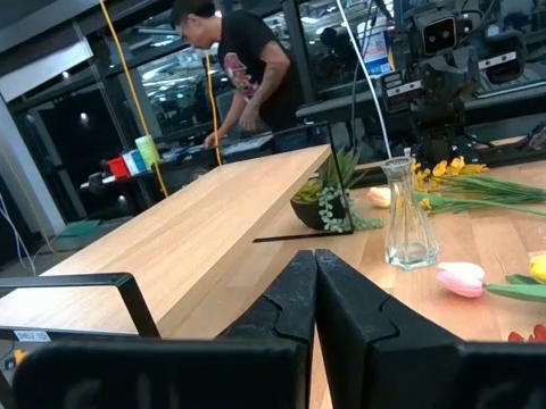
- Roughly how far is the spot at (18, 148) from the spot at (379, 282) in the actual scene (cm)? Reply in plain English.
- Straight-line distance, the spot at (18, 148) to the spot at (379, 282): 453.6 cm.
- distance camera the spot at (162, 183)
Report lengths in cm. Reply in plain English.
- Seen from the camera, the spot at (162, 183) lies at a depth of 238.9 cm.
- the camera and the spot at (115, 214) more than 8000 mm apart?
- no
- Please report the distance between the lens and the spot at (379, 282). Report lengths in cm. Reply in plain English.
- From the lens, the spot at (379, 282) is about 43.3 cm away.
